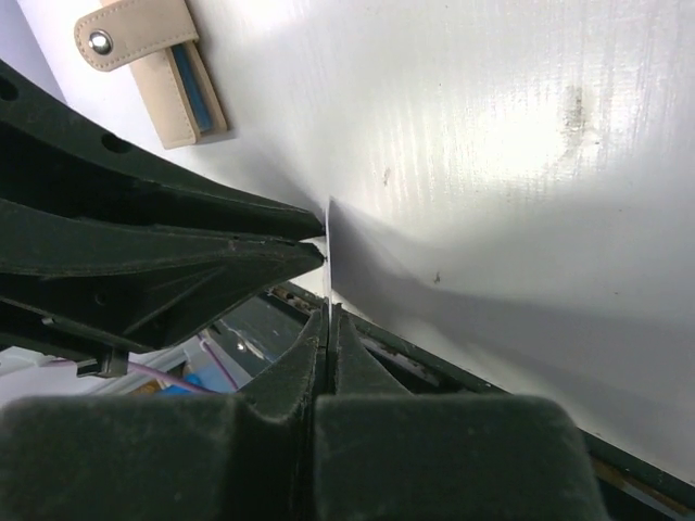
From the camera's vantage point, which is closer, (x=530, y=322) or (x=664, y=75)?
(x=664, y=75)

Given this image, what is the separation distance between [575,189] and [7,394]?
2.767 feet

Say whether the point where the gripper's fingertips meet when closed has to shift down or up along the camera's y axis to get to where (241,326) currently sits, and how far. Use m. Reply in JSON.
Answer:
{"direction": "down", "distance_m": 0.037}

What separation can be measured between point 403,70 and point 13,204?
0.371ft

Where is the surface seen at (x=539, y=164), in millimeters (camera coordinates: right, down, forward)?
(41, -22, 93)

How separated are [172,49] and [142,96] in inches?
2.15

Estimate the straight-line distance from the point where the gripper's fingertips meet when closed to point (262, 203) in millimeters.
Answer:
56

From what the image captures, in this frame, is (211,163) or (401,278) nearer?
(401,278)

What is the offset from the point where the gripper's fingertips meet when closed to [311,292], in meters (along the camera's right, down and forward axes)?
(-0.015, -0.003, 0.085)

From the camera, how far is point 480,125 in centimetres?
10.0

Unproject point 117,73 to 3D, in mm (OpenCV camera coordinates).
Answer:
(-178, -145, 322)

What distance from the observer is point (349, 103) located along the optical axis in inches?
5.22

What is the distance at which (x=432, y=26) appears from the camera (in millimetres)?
97

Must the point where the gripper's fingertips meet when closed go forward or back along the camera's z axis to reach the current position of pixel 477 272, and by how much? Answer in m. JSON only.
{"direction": "back", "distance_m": 0.026}

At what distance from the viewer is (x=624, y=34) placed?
2.77 inches

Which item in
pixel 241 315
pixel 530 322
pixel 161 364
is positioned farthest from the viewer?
pixel 161 364

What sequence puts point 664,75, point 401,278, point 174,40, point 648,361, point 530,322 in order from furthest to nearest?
point 174,40
point 401,278
point 530,322
point 648,361
point 664,75

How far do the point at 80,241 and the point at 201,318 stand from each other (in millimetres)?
62

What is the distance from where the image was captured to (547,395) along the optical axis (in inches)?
4.85

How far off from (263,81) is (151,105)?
0.311 ft

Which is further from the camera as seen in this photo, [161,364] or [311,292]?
[161,364]

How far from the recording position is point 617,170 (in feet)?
0.265

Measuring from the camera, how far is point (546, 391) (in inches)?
4.84

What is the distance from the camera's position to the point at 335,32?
123mm

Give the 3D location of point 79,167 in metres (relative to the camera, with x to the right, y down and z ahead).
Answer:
(-0.089, -0.031, 0.139)

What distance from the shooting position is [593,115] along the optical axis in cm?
8.0

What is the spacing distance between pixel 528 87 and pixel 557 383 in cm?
8.0
